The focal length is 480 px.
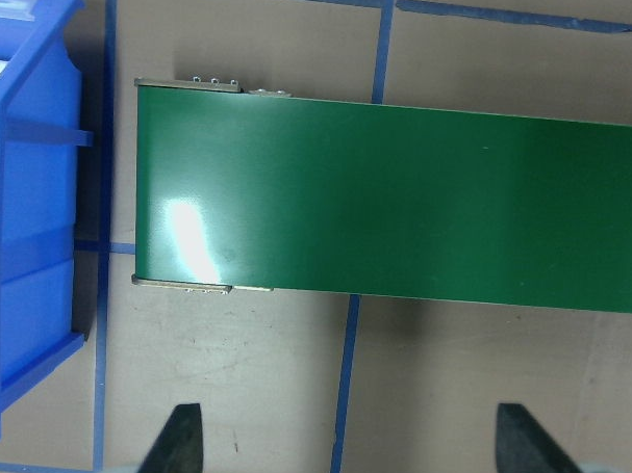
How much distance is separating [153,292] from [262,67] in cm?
23.1

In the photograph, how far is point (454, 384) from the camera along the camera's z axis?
47.7 cm

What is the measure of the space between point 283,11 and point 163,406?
0.387 meters

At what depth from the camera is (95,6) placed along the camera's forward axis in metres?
0.416

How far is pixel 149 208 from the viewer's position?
1.227 ft

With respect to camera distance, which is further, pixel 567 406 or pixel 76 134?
pixel 567 406

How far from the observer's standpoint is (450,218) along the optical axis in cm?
37.9

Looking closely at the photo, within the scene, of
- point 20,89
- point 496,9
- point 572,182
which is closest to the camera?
point 20,89

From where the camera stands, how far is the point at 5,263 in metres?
0.335

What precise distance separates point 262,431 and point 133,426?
0.128 metres

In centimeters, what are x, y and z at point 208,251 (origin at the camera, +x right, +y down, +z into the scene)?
(-8.4, 1.1, 37.9)

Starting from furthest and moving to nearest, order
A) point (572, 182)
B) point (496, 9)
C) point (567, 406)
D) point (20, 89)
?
point (567, 406), point (496, 9), point (572, 182), point (20, 89)

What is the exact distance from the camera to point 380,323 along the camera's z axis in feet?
1.526

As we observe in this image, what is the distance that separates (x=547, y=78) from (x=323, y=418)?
383 millimetres

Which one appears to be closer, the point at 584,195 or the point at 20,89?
the point at 20,89

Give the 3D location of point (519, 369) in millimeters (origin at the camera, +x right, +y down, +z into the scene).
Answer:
(200, 132, 475)

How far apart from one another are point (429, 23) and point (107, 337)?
16.30 inches

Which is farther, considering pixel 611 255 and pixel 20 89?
pixel 611 255

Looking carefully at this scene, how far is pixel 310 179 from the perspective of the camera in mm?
373

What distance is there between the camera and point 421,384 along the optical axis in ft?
1.561

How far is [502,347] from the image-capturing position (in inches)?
18.56

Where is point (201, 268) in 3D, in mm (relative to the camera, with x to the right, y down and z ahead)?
(-90, 25, 381)

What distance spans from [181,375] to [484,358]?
297 mm
